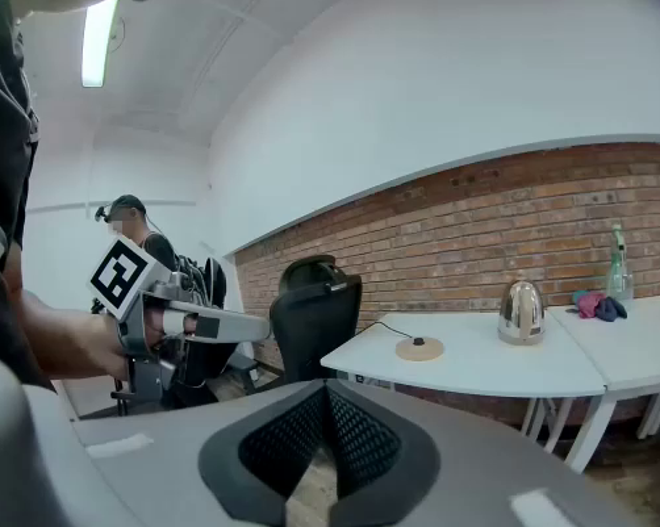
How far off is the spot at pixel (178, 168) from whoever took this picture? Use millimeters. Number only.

2091

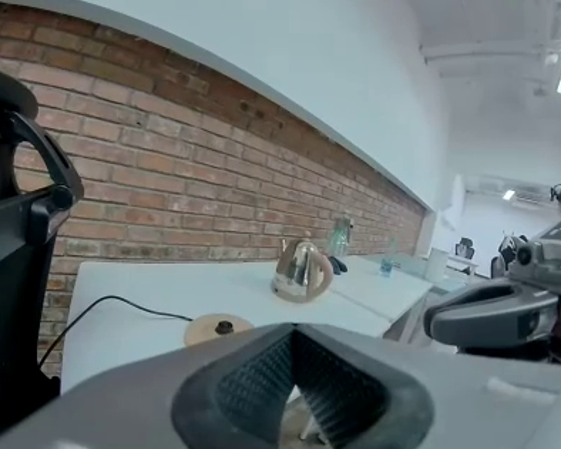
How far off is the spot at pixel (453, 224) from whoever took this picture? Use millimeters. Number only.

4506

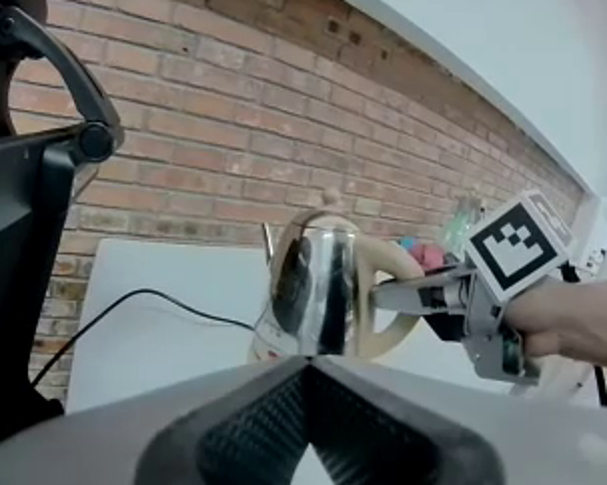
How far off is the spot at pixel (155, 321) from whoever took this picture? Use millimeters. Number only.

423

